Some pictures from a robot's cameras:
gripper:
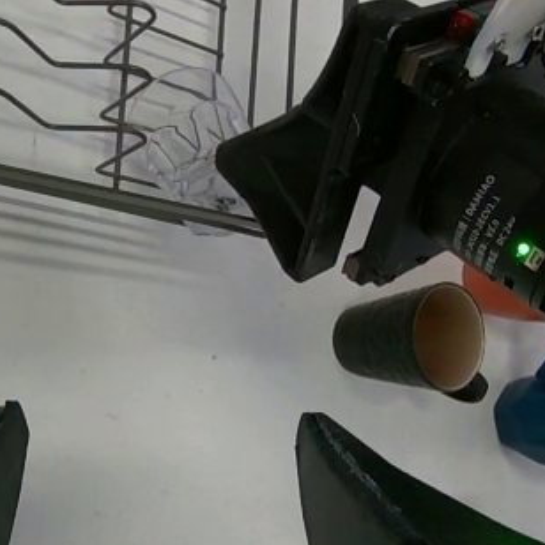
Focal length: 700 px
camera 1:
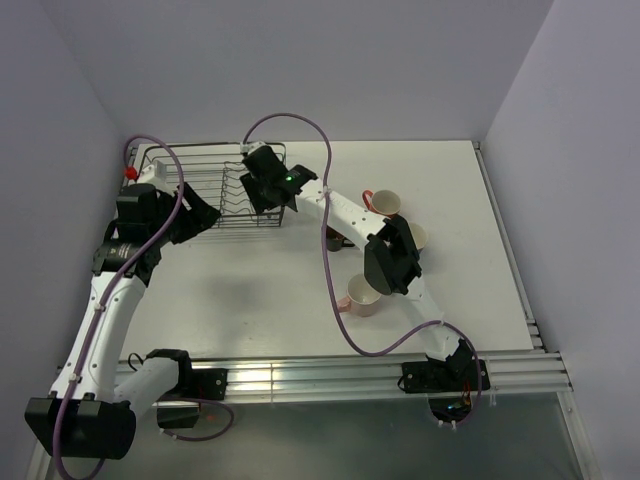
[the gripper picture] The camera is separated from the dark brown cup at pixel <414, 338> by 16.2 in.
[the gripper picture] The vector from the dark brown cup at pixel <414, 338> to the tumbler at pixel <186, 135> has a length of 7.3 in.
